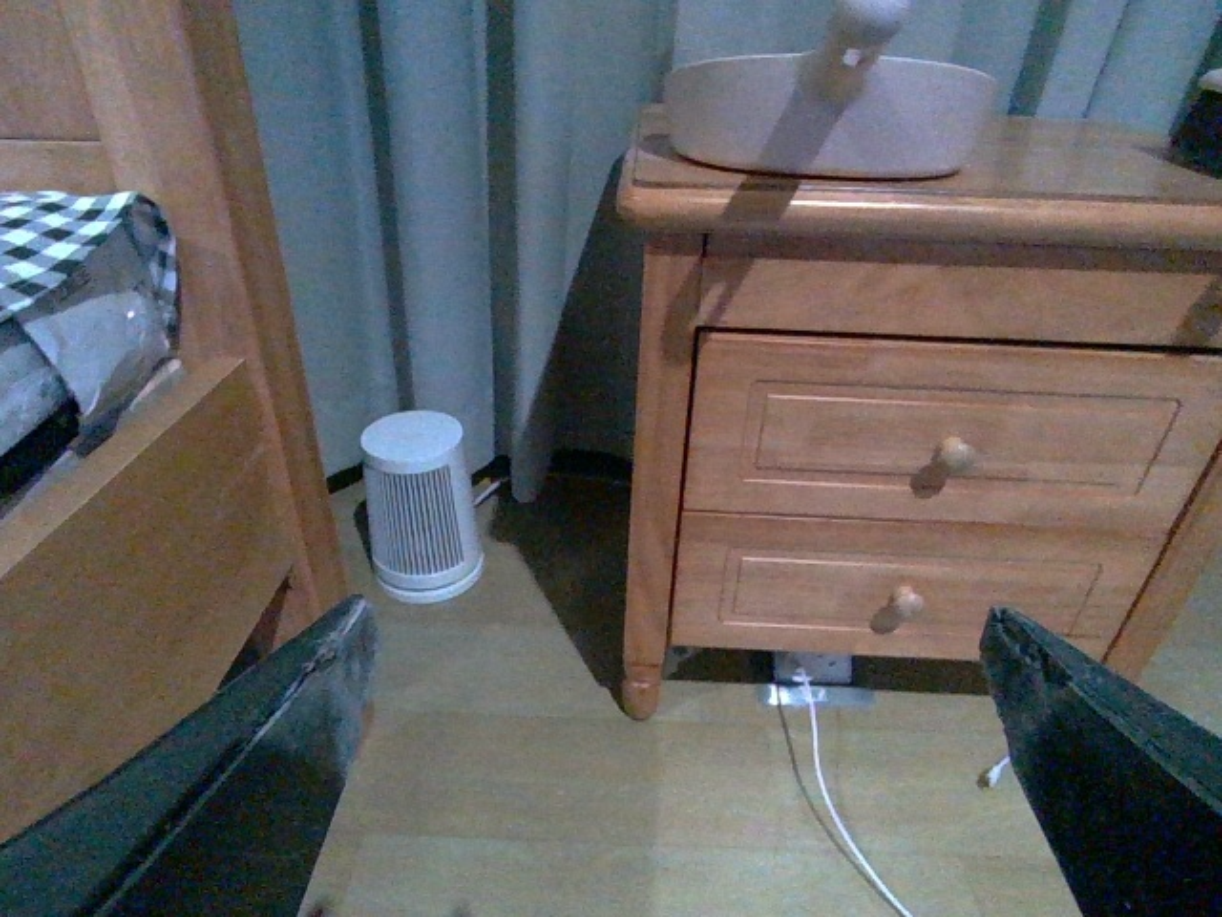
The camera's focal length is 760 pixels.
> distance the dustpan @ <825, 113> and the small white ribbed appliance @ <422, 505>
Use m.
0.570 m.
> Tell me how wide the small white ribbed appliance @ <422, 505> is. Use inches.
5.0 in.
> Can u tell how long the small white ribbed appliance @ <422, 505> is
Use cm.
21.9 cm.
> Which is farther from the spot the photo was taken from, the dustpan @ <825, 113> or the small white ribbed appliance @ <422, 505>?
The small white ribbed appliance.
